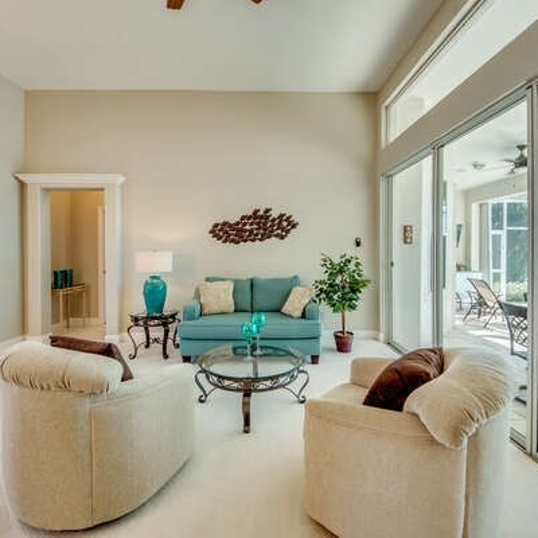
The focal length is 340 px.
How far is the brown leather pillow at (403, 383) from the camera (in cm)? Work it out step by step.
Opposite edges: (373, 407), (437, 347)
Real size ~ 36.5 cm
Size in pixels = sqrt((437 - 373)**2 + (407 - 347)**2) = 88 px
Depth = focal length * real size / size in pixels = 340 * 36.5 / 88 = 141.0 cm
